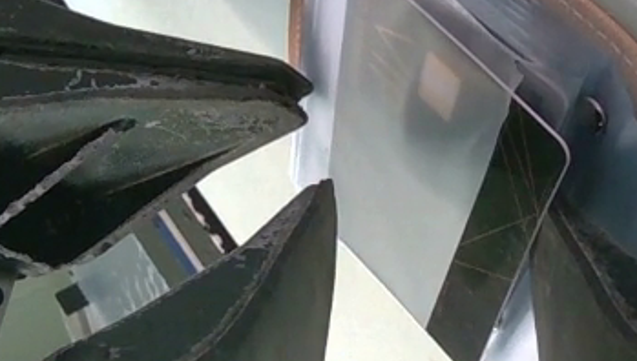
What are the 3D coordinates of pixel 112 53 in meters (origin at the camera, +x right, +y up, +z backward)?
(-0.042, 0.027, -0.170)

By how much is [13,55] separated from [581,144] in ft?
0.38

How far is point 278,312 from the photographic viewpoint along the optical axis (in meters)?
0.10

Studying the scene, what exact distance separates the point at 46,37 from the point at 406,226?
0.08 m

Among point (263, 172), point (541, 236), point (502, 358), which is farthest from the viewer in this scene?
point (263, 172)

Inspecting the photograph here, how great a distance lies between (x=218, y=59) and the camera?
17.1 cm

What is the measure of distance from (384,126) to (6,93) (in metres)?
0.07

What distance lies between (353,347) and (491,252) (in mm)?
141

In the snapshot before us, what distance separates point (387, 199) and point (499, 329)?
0.120 feet

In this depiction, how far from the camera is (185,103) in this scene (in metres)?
0.17

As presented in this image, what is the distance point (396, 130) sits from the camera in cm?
15.8

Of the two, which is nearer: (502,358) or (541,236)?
(541,236)

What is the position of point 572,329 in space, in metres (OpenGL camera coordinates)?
(0.033, -0.019, -0.100)

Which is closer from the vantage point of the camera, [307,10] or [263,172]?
[307,10]

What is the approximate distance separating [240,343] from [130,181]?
4.87 inches

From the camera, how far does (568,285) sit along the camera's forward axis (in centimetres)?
10.5

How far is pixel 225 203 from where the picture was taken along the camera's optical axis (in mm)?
335

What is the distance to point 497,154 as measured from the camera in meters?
0.14

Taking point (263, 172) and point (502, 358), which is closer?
point (502, 358)

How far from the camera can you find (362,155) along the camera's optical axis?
17.4 centimetres

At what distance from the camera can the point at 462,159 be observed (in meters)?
0.14

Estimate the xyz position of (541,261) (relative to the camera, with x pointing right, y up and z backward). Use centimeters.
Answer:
(3.7, -1.3, -12.8)

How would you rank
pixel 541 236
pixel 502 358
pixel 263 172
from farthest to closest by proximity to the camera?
pixel 263 172
pixel 502 358
pixel 541 236
